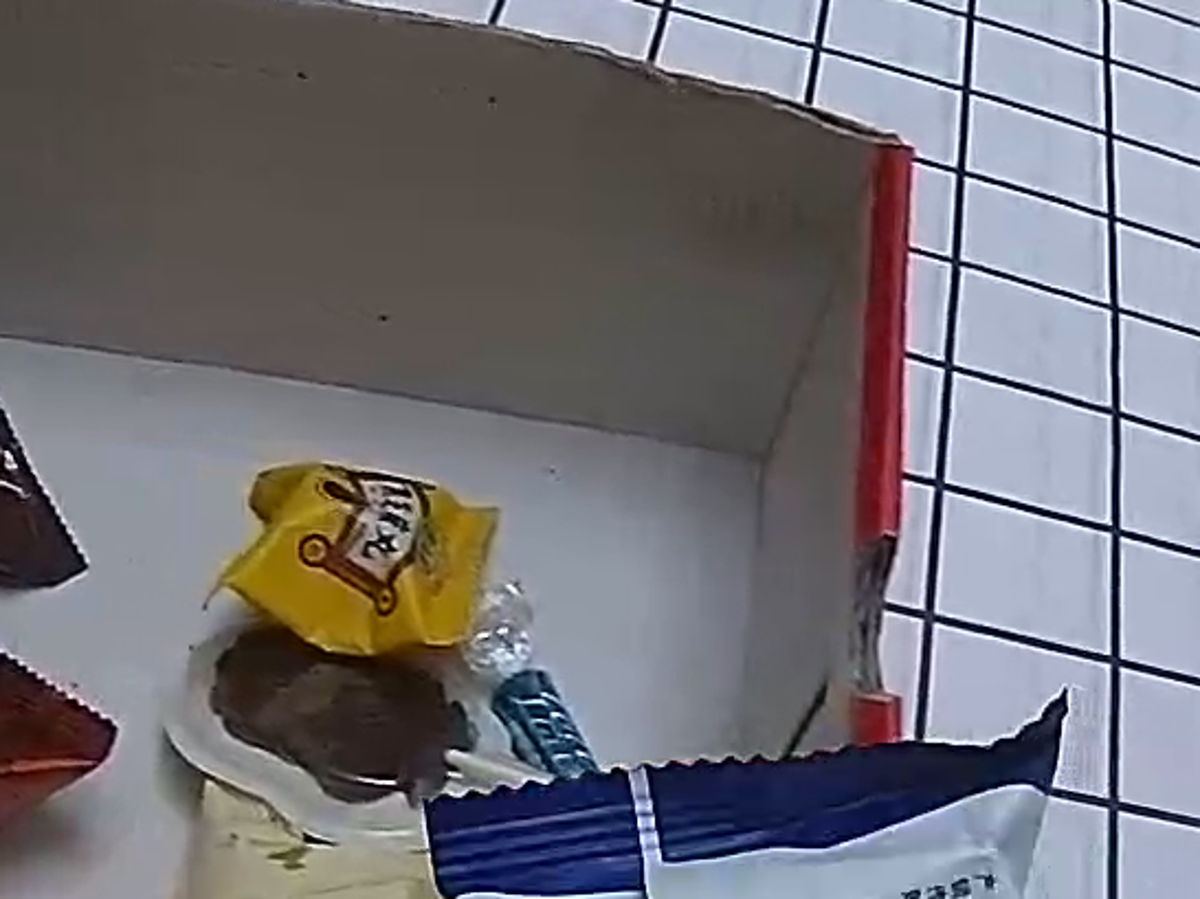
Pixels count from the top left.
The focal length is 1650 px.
Query: Say the yellow packet at (357,561) is blown rightward. Does it drift toward the edge or the middle of the image?
Result: the middle
Query: If the yellow packet at (357,561) were pushed sideways toward the image's nearest edge, would it go left or right?
Result: left
